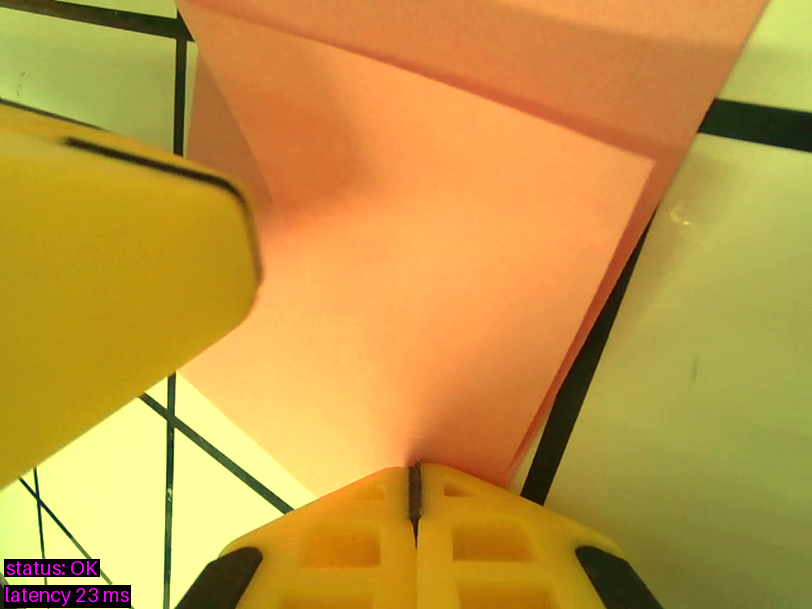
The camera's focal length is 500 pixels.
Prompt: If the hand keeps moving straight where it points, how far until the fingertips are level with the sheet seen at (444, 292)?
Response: 0.8 cm

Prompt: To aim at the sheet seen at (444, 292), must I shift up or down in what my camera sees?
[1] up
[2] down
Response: [1] up

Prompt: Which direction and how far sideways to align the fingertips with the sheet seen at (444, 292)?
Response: right by 0.4 cm

